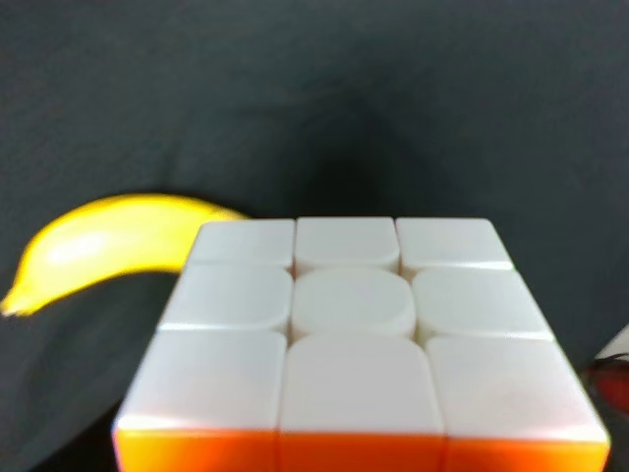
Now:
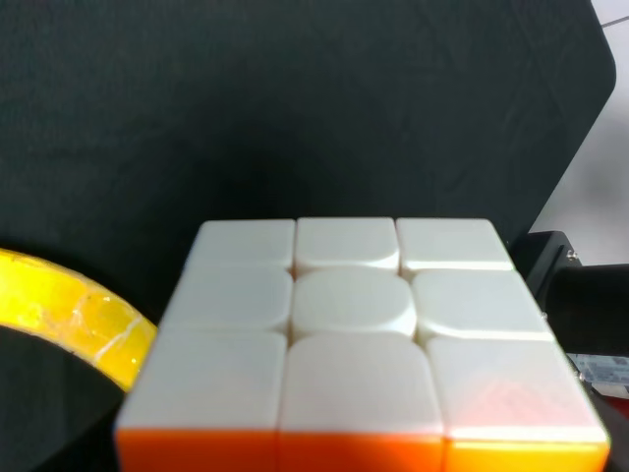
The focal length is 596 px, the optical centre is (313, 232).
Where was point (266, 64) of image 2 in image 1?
[446, 16]
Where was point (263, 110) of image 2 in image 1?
[441, 65]
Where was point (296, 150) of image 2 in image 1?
[472, 108]
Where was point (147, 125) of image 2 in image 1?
[328, 82]
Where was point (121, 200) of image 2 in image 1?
[302, 157]
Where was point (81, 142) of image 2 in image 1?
[267, 100]
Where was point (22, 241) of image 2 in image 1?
[216, 194]
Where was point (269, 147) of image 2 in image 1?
[445, 105]
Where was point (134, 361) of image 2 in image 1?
hidden
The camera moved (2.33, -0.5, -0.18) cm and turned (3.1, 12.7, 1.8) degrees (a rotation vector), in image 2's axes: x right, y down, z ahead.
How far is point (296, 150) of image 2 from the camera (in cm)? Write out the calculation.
Match in image 1: (472, 108)
Lens distortion: small
Corrected for the turn = (472, 108) rotated by (-3.1, -12.7, -1.8) degrees = (332, 142)
Parallax in x = 332 - 296 = 36 px
Pixels from centre = 332 - 313 = 19 px
Depth = (focal length × move right - pixels from centre × move ahead) / parallax = (596 × 2.33 - 19 × (-0.18)) / 36 = (1388.68 - (-3.42)) / 36 = 1392.1 / 36 = 38.7 cm
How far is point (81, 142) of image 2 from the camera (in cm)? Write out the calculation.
Match in image 1: (267, 100)
Lens distortion: small
Corrected for the turn = (267, 100) rotated by (-3.1, -12.7, -1.8) degrees = (127, 132)
Parallax in x = 127 - 81 = 46 px
Pixels from centre = 127 - 313 = -186 px
Depth = (focal length × move right - pixels from centre × move ahead) / parallax = (596 × 2.33 - (-186) × (-0.18)) / 46 = (1388.68 - 33.48) / 46 = 1355.2 / 46 = 29.5 cm
